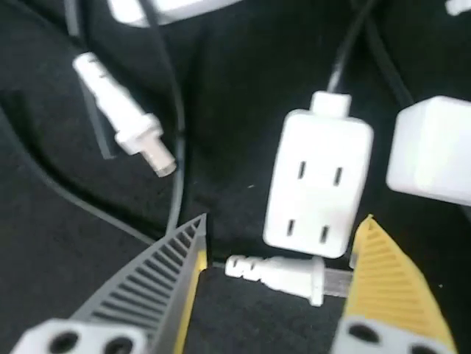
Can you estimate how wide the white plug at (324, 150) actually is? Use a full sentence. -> The white plug at (324, 150) has a width of 3.1 centimeters.
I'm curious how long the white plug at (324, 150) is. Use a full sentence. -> The longest measurement of the white plug at (324, 150) is around 5.7 centimeters.
